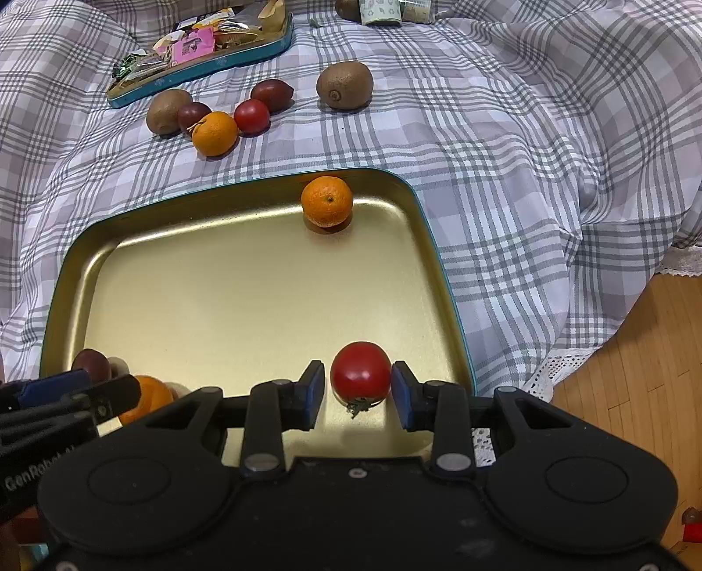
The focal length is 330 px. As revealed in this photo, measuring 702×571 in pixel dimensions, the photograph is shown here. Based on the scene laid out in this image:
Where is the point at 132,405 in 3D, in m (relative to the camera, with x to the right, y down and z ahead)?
(-0.120, 0.061, 0.134)

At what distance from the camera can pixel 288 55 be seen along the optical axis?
13.62 inches

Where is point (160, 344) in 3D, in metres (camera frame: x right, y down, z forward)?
(-0.148, 0.041, 0.210)

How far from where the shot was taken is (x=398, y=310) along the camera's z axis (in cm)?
21.9

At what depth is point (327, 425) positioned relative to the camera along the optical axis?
0.189 m

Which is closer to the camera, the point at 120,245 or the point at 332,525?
the point at 332,525

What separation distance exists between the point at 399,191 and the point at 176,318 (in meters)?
0.195

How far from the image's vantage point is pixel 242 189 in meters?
0.240

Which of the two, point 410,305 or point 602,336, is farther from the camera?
point 602,336

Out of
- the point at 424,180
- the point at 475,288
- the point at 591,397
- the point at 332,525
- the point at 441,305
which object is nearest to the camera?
the point at 332,525

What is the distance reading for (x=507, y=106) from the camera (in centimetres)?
29.7

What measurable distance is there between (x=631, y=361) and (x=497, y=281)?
35.80 inches

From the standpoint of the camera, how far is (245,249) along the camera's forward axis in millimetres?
243

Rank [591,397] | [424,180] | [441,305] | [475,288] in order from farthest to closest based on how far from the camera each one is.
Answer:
[591,397]
[424,180]
[475,288]
[441,305]

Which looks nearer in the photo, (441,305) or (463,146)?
(441,305)

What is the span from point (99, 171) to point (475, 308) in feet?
1.378

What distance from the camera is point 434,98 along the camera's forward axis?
0.981ft

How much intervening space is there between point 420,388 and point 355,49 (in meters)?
0.433

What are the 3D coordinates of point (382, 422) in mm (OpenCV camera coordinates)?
(14, 81, 189)

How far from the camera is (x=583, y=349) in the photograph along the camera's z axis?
27.1cm

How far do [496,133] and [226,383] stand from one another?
1.007ft

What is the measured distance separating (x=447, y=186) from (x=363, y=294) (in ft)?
0.376

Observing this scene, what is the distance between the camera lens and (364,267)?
9.23 inches
